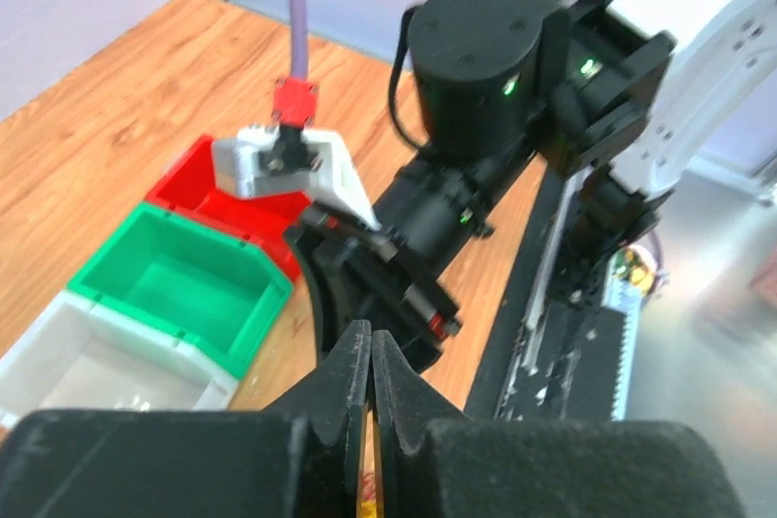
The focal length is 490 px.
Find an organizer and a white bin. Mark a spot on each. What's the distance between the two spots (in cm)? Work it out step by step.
Organizer: pixel (171, 273), depth ≈ 56.0 cm
White bin: pixel (89, 360), depth ≈ 49.4 cm
Gap across the image ≈ 10.7 cm
Depth gap = 56.0 - 49.4 = 6.6 cm
Distance = √(gap across the image² + depth gap²) = √(10.7² + 6.6²) = 12.6 cm
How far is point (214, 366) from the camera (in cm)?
45.2
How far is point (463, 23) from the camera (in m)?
0.211
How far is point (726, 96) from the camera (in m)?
0.420
